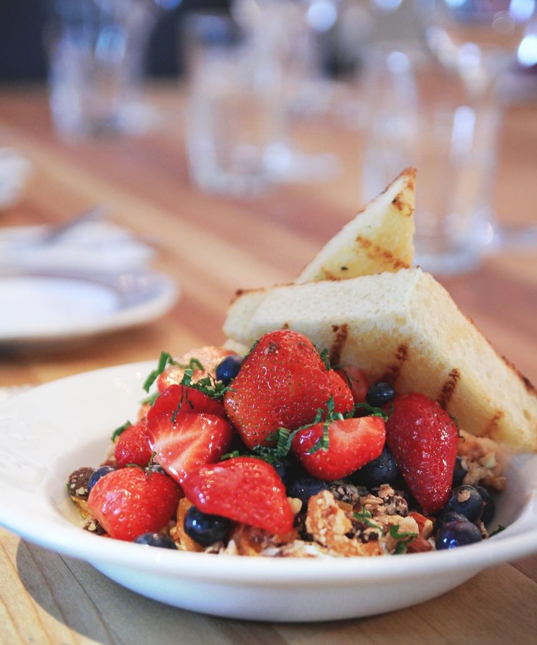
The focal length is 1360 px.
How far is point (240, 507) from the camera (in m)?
0.409
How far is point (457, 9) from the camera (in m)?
0.807
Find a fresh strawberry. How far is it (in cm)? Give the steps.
Position in the image: (281, 387)
Opposite edges: (229, 417), (324, 364)
Span in pixels = sqrt((324 - 229)^2 + (417 - 364)^2) = 109 px
True span: about 3.6 cm
Depth = focal length * true span / span in pixels = 1360 * 3.6 / 109 = 44.9 cm
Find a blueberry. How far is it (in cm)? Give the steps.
Position in the image: (205, 526)
Opposite edges: (184, 520), (226, 532)
Span in pixels = sqrt((226 - 184)^2 + (532 - 520)^2) = 44 px
True span: about 1.3 cm
Depth = focal length * true span / span in pixels = 1360 * 1.3 / 44 = 40.2 cm
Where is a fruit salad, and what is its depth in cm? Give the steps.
Position in the image: (290, 462)
Opposite edges: (70, 475), (502, 471)
Span in pixels = sqrt((502 - 70)^2 + (475 - 471)^2) = 432 px
True span: about 14.0 cm
Depth = focal length * true span / span in pixels = 1360 * 14.0 / 432 = 44.1 cm
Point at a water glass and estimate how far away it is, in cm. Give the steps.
Position in the image: (437, 155)
Opposite edges: (393, 50), (470, 269)
Span in pixels = sqrt((470 - 393)^2 + (269 - 50)^2) = 232 px
True span: about 14.8 cm
Depth = focal length * true span / span in pixels = 1360 * 14.8 / 232 = 86.8 cm
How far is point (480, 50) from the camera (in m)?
0.829
